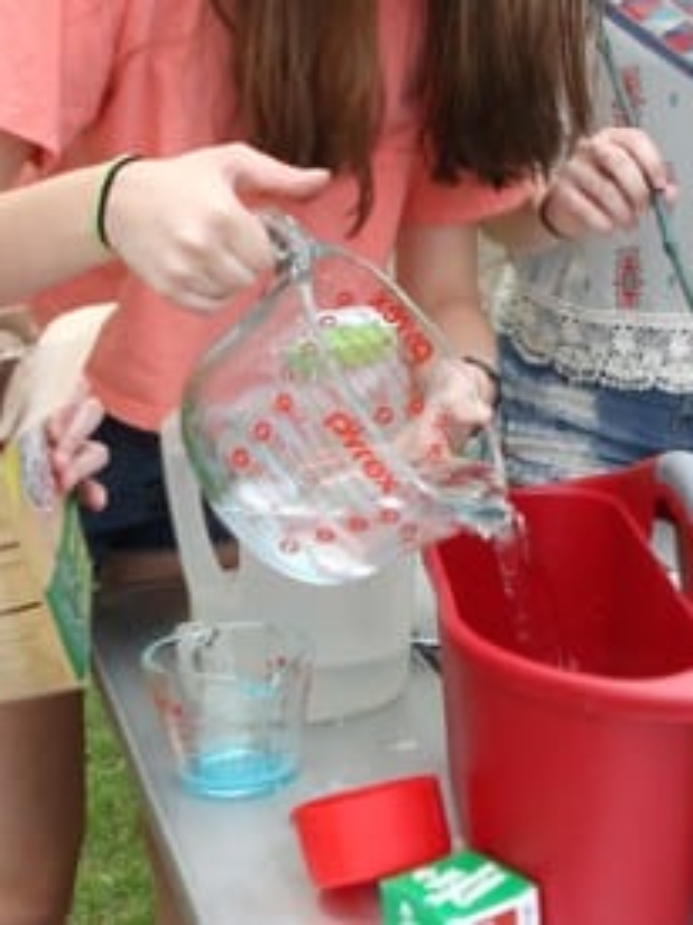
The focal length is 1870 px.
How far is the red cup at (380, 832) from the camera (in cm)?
121.6
